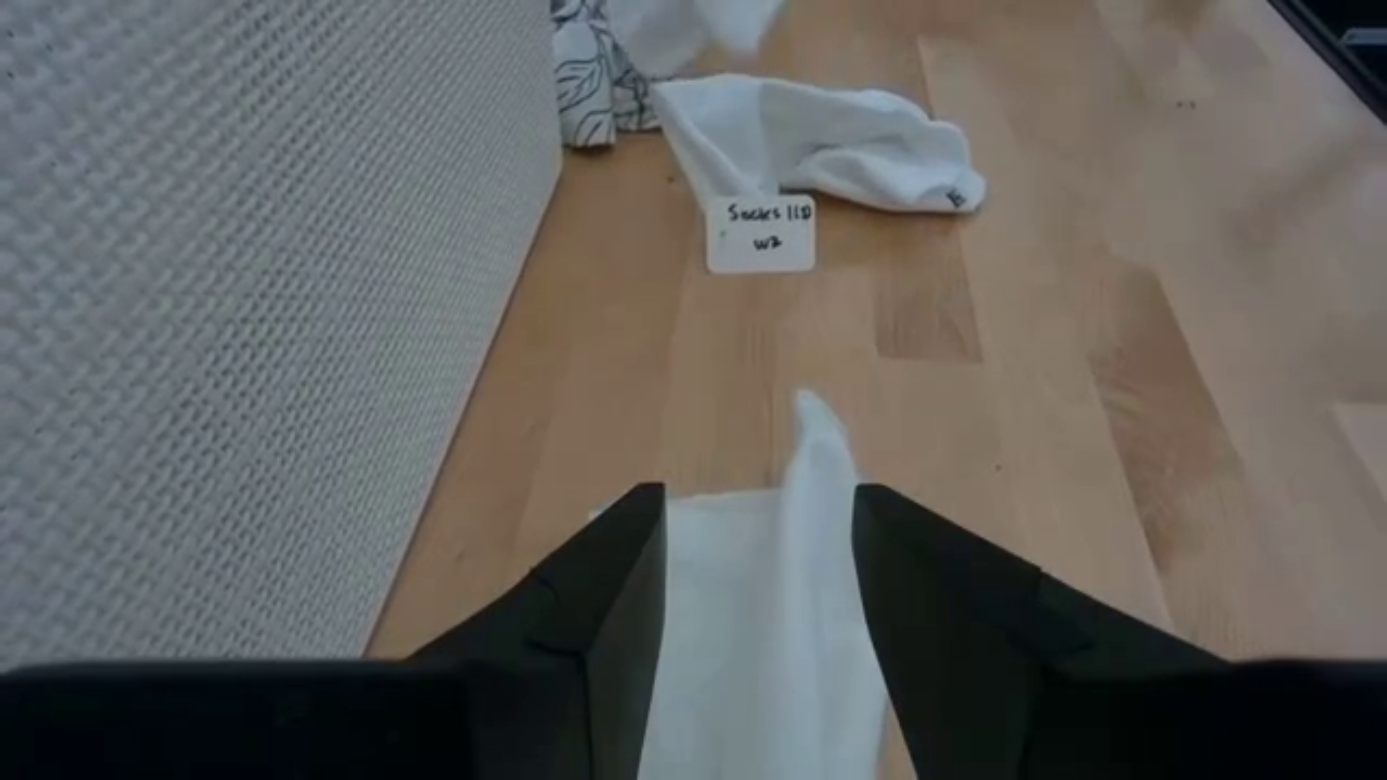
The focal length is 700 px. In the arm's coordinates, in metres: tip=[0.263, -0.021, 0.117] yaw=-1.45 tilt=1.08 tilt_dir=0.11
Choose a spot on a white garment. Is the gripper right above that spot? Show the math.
White garment: pixel (759, 631)
Going straight down, the gripper lands at: (737, 721)
Error right in the picture: about 0.007 m
Error up in the picture: about 0.027 m
Picture right, in the arm's axes = (cos(yaw), sin(yaw)) = (cos(-1.45), sin(-1.45)) = (0.121, -0.993)
Picture up, in the arm's axes = (-sin(yaw), cos(yaw)) = (0.993, 0.121)
Move = error right * picture right + error up * picture up = 0.007 * (0.121, -0.993) + 0.027 * (0.993, 0.121) = (0.028, -0.004) m
Target = tip + move = (0.263, -0.021) + (0.028, -0.004) = (0.291, -0.025) m
Length of the move = sqrt(0.028^2 + (-0.004)^2) = 0.028 m
Lined up (within 0.02 m)? 0.028 >= 0.02, so no
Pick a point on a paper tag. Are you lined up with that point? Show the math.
Paper tag: pixel (763, 232)
Going straight down, the gripper lands at: (737, 721)
Error right in the picture: about 0.019 m
Error up in the picture: about 0.210 m
Picture right, in the arm's axes = (cos(yaw), sin(yaw)) = (cos(-1.45), sin(-1.45)) = (0.121, -0.993)
Picture up, in the arm's axes = (-sin(yaw), cos(yaw)) = (0.993, 0.121)
Move = error right * picture right + error up * picture up = 0.019 * (0.121, -0.993) + 0.210 * (0.993, 0.121) = (0.211, 0.007) m
Target = tip + move = (0.263, -0.021) + (0.211, 0.007) = (0.474, -0.014) m
Length of the move = sqrt(0.211^2 + 0.007^2) = 0.211 m
Lined up (within 0.02 m)? 0.211 >= 0.02, so no
